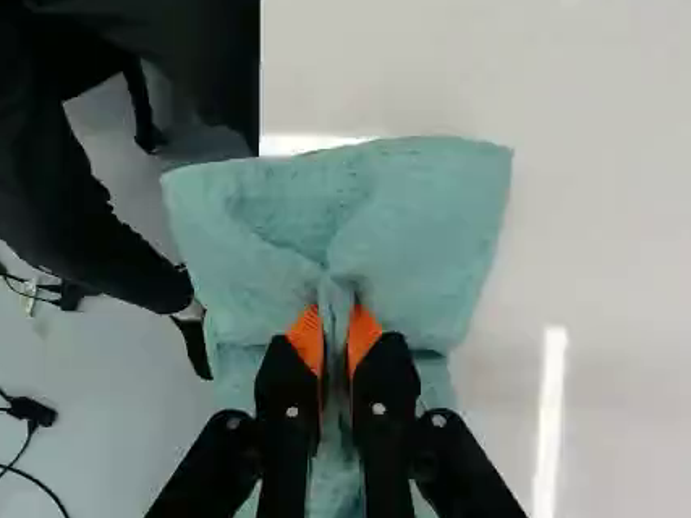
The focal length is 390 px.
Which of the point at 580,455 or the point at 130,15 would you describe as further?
the point at 130,15

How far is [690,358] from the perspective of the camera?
0.671ft

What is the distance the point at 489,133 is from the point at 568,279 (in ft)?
0.283

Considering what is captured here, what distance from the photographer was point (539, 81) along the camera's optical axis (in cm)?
19.9

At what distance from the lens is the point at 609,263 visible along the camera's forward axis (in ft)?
0.667

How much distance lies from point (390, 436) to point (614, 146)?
18.5cm

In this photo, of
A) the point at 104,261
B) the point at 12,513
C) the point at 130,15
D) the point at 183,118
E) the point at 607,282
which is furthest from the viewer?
the point at 12,513

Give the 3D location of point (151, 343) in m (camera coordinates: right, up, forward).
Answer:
(-0.522, -0.227, 1.021)

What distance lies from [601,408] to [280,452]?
18.2 cm

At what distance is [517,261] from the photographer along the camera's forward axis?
20.6 centimetres

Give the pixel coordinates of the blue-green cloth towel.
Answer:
(423, 214)

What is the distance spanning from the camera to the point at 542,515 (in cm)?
21.2

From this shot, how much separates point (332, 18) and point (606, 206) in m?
0.173

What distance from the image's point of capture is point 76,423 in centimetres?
104.9

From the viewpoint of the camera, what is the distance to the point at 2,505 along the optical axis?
1079mm

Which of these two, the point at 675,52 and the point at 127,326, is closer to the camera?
the point at 675,52

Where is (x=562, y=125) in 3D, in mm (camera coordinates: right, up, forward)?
(111, 69, 200)

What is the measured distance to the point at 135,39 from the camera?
1.350 ft
